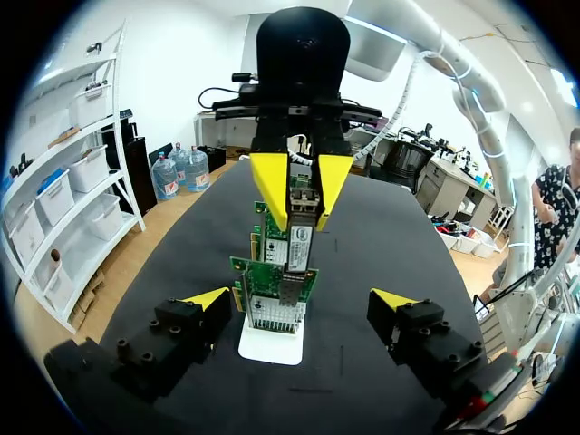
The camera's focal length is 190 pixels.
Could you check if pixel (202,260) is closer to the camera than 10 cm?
Nope.
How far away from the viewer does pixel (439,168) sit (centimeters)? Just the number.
152.4
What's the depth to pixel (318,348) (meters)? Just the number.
0.212
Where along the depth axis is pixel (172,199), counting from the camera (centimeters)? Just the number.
164.3
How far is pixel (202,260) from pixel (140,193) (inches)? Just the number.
65.7
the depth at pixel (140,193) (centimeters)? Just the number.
130.3
